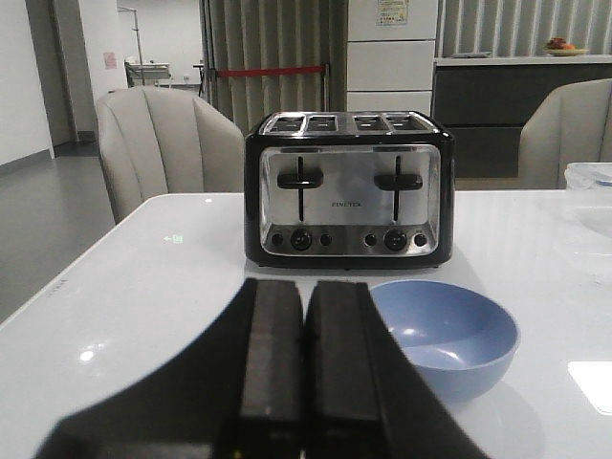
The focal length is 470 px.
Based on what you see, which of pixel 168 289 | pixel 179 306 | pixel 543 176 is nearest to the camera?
pixel 179 306

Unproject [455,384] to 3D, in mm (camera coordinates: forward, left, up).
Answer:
(332, -105, -124)

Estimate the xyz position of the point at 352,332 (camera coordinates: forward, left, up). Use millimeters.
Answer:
(93, -9, -25)

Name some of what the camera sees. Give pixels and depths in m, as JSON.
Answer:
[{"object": "blue bowl", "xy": [445, 338], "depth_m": 0.433}]

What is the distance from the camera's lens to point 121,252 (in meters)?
0.66

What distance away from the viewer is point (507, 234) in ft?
2.31

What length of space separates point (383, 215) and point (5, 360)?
41.5 centimetres

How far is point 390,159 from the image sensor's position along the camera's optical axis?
542mm

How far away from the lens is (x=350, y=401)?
7.5 centimetres

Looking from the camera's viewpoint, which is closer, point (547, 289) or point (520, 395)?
point (520, 395)

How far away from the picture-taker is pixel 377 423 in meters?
0.07

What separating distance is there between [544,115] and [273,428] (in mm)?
1749

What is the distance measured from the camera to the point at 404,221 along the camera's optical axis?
567 mm

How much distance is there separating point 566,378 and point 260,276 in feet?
1.10

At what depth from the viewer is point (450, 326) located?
435 millimetres

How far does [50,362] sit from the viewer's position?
43.1cm

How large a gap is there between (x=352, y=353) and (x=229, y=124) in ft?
5.20

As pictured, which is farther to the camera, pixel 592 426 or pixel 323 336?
pixel 592 426
